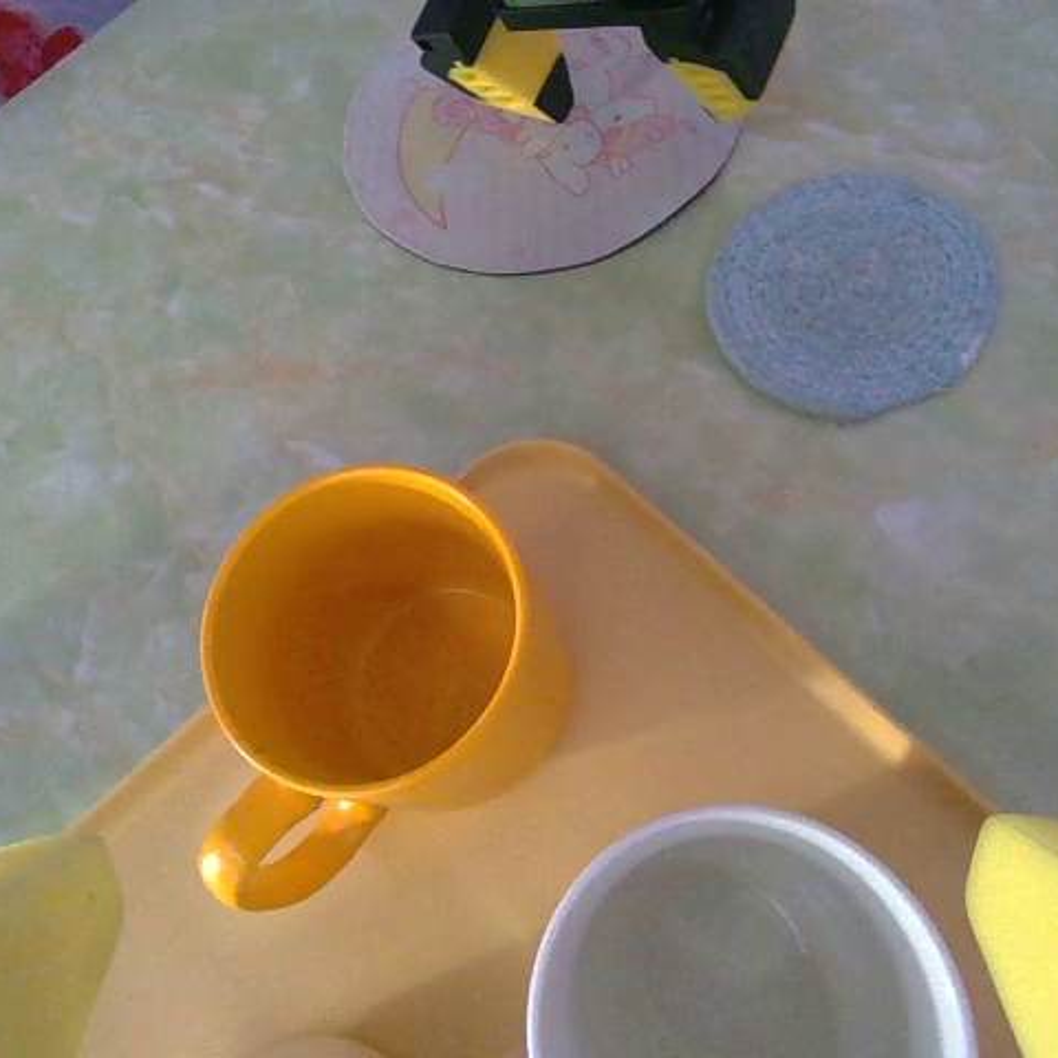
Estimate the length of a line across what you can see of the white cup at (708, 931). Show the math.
Actual span ≈ 7.4 cm
Endpoints: (547, 931), (937, 931)
Span in pixels = 937 − 547 = 390 px
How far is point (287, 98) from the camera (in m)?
0.416
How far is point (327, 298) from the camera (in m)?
0.368
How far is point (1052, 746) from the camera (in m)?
0.260
